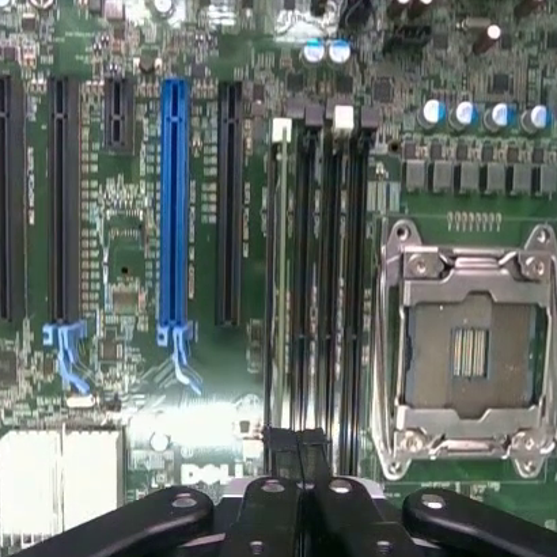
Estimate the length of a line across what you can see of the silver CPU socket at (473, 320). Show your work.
Real size ≈ 8.3 cm
Edges: (472, 456), (475, 247)
Apparent size = √((475 - 472)² + (456 - 247)²) = 209 px
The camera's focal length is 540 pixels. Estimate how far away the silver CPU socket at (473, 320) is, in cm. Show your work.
Distance = focal length · real size / apparent size = 540 · 8.3 / 209 = 21.4 cm
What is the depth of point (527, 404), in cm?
21.4
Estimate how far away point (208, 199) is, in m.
0.205
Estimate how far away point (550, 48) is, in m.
0.207
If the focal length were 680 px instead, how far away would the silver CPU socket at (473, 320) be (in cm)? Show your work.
Distance = focal length · real size / apparent size = 680 · 8.3 / 209 = 27.0 cm
